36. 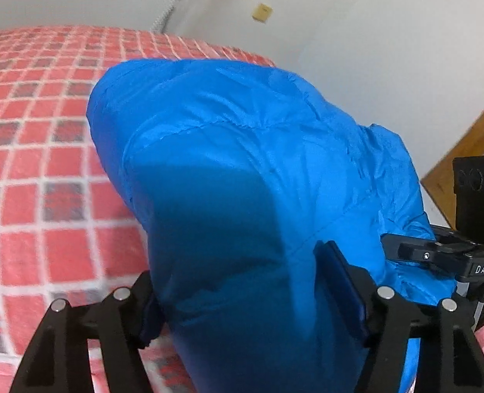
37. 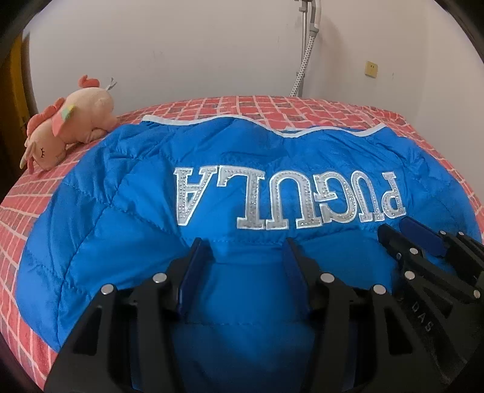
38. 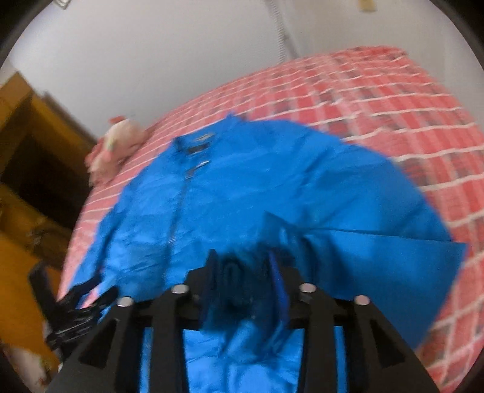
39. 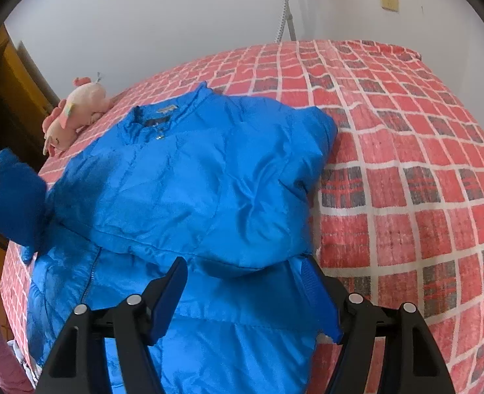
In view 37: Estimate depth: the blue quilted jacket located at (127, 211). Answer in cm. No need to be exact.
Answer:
Its depth is about 11 cm.
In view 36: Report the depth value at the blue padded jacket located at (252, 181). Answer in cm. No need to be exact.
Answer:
The camera is 11 cm from the blue padded jacket located at (252, 181).
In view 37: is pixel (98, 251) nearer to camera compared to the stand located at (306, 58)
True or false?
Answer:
True
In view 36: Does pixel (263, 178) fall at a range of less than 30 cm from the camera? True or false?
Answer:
True
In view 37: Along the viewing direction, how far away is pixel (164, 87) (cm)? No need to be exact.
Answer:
76 cm from the camera.
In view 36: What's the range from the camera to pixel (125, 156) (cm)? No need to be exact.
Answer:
Roughly 11 cm from the viewpoint.
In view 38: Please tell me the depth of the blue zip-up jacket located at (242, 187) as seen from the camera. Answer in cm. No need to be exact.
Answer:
Estimated at 26 cm.
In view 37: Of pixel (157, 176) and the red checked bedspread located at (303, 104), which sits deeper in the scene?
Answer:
It's the red checked bedspread located at (303, 104).
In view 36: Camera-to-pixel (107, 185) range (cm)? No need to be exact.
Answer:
20 cm or so.
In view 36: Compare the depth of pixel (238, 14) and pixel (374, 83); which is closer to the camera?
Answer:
Pixel (238, 14), I think.
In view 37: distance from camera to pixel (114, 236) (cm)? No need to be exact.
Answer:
It's 10 cm away.
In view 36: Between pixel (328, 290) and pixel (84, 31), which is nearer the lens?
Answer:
Pixel (328, 290) is closer to the camera.
